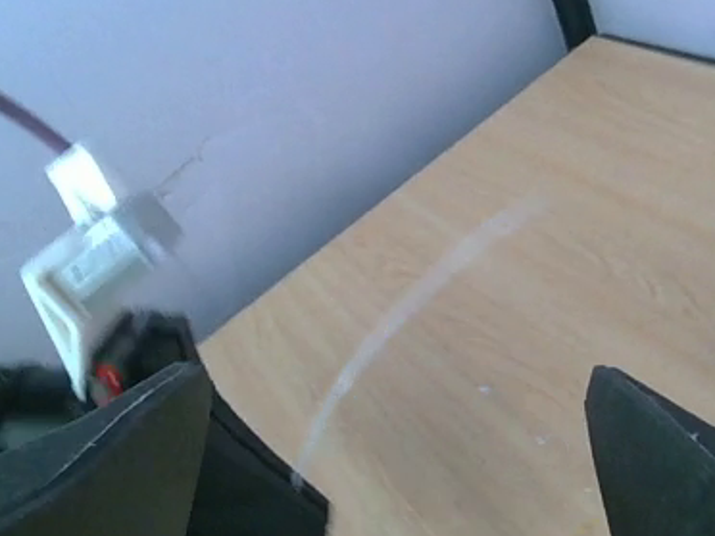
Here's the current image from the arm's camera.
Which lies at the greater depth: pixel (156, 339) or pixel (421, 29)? Seen from the camera, of pixel (156, 339) and pixel (421, 29) the further one is pixel (421, 29).
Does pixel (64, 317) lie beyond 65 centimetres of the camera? No.
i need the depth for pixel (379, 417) From where the picture was taken, pixel (379, 417) is about 59.6 centimetres away.
